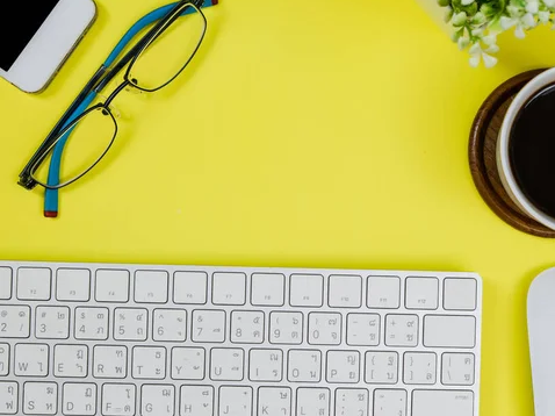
The blue eyeglass frame at (x=94, y=92) and the eyeglasses at (x=137, y=74): distance? -> 23 mm
I need the length of the keyboard key at (x=449, y=331). -> 25 mm
Depth reading at the eyeglasses at (x=137, y=74)? -> 517 mm
Could you estimate how far the blue eyeglass frame at (x=94, y=92) is from the camera? -> 512 mm
How far off is the wooden coaster at (x=488, y=157) from the keyboard key at (x=449, y=331)? -> 88 mm
